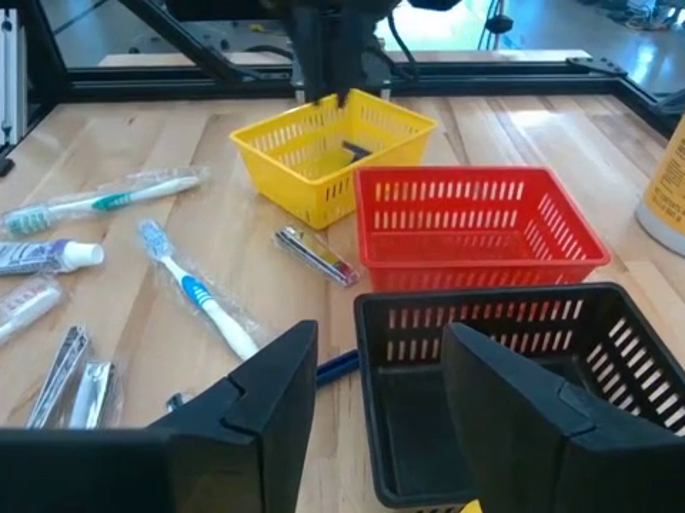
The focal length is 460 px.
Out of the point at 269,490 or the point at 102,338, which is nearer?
the point at 269,490

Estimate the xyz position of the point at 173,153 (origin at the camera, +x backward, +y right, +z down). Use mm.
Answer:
(-490, -178, -109)

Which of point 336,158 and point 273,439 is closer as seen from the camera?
point 273,439

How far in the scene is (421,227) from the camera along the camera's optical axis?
0.376 meters

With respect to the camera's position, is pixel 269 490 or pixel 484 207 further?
pixel 484 207

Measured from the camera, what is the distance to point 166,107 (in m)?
0.579

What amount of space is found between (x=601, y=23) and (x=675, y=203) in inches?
165.41

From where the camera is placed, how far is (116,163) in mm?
474

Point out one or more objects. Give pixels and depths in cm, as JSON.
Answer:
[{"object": "red bin", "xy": [471, 214], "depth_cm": 37.2}]

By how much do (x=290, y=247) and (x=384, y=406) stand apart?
0.154 metres

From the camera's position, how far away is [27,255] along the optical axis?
34.6 centimetres

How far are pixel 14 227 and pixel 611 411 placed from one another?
43.9 cm

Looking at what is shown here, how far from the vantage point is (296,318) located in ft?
1.039

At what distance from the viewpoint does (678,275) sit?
34.9cm

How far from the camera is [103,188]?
0.430 meters

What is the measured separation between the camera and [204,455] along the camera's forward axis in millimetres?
44

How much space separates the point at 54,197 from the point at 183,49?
0.814 ft

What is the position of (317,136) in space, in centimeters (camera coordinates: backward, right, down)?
(-46.8, -2.5, -12.1)
